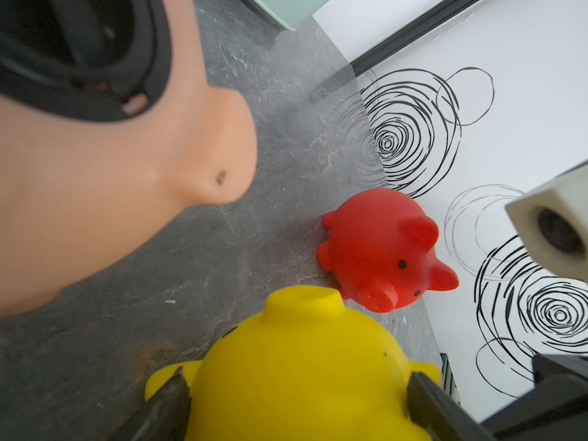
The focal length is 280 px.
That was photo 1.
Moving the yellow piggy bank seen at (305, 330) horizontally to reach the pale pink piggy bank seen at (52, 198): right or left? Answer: left
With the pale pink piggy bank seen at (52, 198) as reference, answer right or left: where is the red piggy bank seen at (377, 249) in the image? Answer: right
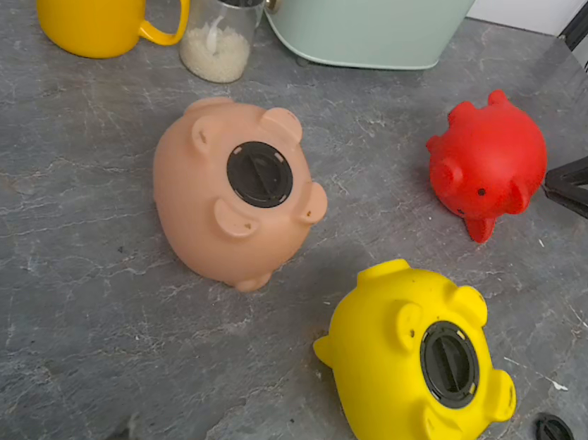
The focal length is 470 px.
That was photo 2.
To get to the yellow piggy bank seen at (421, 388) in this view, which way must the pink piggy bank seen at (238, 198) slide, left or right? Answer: right
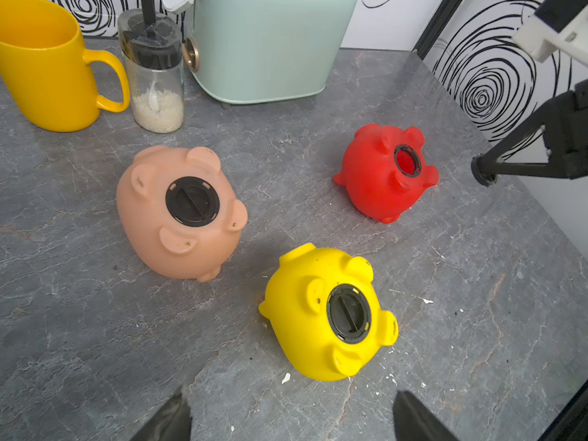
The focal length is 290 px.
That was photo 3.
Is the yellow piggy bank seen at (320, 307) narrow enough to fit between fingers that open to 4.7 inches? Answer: yes
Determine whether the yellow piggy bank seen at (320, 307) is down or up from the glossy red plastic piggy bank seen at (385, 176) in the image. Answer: down
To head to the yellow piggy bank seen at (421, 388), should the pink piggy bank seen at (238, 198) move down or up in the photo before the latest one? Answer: down
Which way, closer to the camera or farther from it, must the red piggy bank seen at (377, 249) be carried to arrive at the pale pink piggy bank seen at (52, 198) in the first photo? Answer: closer
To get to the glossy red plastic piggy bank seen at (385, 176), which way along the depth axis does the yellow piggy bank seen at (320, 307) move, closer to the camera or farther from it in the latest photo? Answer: farther
